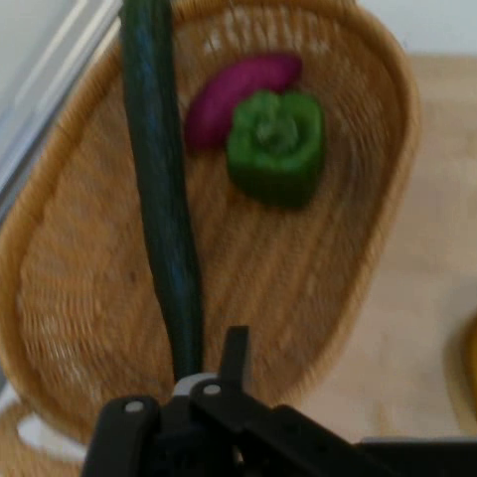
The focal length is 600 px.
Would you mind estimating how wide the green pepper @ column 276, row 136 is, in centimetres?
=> 6.5cm.
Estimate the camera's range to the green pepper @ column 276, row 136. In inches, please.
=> 16.0in.
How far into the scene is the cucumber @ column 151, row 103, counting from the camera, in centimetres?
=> 43.4cm.
